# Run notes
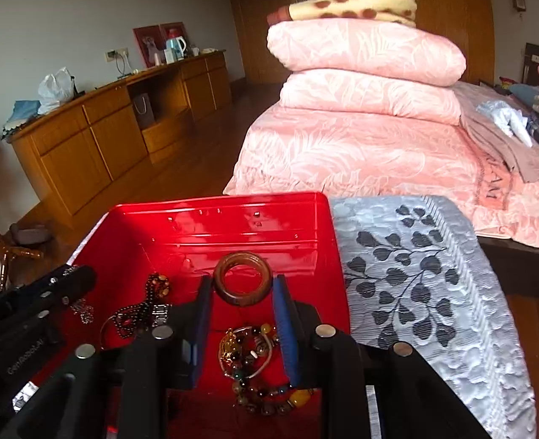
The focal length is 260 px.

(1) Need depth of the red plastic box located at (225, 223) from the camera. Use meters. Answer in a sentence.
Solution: As far as I can tell, the red plastic box located at (225, 223) is 0.283 meters from the camera.
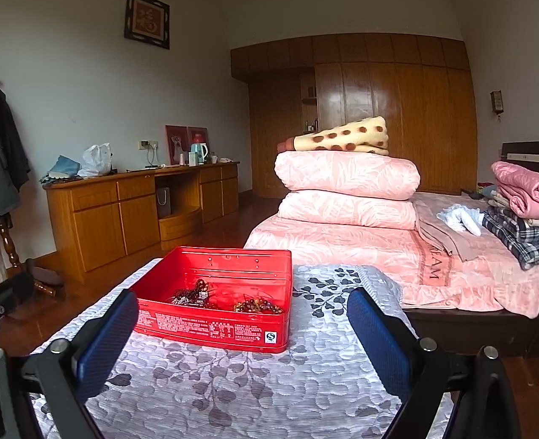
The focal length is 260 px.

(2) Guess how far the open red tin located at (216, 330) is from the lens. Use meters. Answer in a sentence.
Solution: The distance from the camera to the open red tin located at (216, 330) is 0.325 meters.
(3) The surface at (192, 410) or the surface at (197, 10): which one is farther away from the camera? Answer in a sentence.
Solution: Comparing how far the surface at (192, 410) and the surface at (197, 10) are from the camera, the farther is the surface at (197, 10).
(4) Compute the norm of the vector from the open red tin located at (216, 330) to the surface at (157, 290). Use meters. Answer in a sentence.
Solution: Taking depth into account, the open red tin located at (216, 330) and the surface at (157, 290) are 0.177 meters apart.
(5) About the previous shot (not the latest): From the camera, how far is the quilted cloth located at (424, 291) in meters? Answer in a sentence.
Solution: The range from the camera to the quilted cloth located at (424, 291) is 0.220 meters.
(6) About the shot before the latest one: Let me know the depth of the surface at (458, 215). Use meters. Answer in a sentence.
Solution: The camera sees the surface at (458, 215) at a depth of 0.294 meters.
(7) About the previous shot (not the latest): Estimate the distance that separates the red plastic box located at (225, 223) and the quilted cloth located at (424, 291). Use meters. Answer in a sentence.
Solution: The distance from the red plastic box located at (225, 223) to the quilted cloth located at (424, 291) is 0.225 meters.
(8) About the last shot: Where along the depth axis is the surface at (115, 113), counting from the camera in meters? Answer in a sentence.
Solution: As far as I can tell, the surface at (115, 113) is 1.952 meters from the camera.
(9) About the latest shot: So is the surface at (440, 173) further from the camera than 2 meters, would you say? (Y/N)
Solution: Y
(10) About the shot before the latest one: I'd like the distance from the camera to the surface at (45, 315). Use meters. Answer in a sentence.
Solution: Measured from the camera, the surface at (45, 315) is 0.084 meters away.
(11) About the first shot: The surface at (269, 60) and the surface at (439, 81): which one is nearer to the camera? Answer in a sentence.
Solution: The surface at (269, 60) and the surface at (439, 81) differ in depth, and the closer of them is the surface at (439, 81).
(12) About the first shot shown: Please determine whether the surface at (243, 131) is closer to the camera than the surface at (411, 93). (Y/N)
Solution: N
